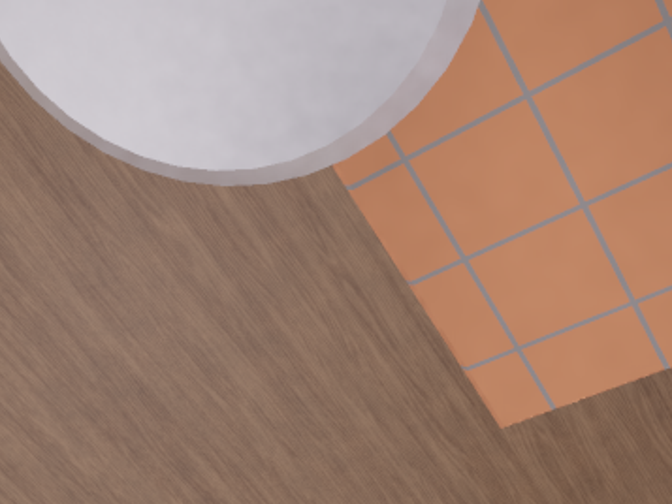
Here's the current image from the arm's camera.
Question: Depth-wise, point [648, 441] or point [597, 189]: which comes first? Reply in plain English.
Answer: Point [597, 189] is nearer.

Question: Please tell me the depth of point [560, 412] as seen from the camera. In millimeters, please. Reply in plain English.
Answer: That's 1415 mm.

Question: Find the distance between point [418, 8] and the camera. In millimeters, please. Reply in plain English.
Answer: Point [418, 8] sits about 100 mm away.

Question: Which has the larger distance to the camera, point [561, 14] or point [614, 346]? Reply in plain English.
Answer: point [614, 346]

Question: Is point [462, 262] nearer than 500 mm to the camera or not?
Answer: yes

